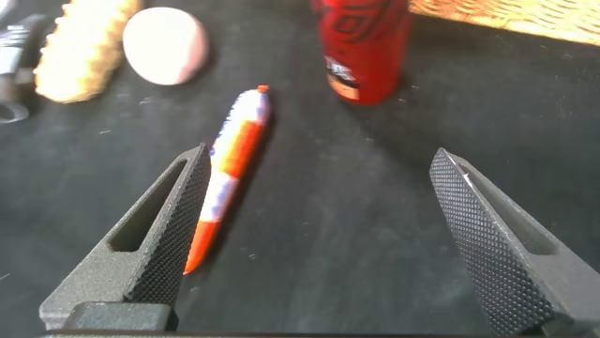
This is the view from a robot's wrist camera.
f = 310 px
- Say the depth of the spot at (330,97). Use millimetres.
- 264 millimetres
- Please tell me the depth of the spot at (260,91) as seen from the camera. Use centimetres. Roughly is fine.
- 27 centimetres
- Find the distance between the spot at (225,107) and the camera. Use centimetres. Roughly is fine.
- 29 centimetres
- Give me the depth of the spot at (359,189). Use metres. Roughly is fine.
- 0.25 metres
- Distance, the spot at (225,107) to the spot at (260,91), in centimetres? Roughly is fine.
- 4 centimetres
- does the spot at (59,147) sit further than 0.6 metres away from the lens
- nope
